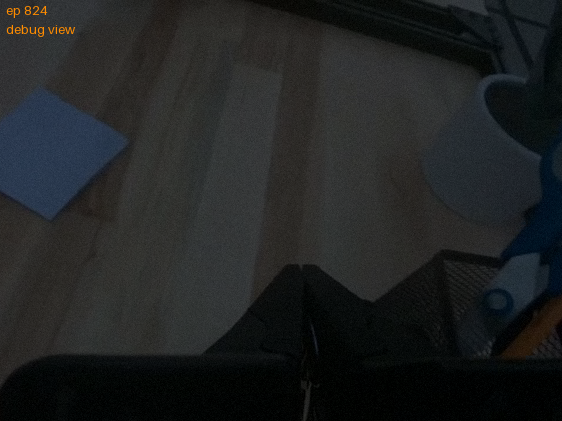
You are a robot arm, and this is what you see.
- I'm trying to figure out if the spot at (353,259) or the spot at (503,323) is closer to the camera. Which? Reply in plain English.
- The nearer one is the spot at (503,323).
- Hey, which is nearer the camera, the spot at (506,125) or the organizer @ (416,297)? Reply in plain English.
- That's the organizer @ (416,297).
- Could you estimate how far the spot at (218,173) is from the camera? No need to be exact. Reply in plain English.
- 11 inches from the camera.
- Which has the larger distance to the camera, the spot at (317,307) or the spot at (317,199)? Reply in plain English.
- The spot at (317,199) is further away.
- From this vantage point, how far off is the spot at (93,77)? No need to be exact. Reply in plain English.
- It's about 11 inches away.
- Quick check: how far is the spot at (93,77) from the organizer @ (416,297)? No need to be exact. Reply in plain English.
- Somewhere around 11 inches.
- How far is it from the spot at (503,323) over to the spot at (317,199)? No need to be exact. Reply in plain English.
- They're about 6 inches apart.
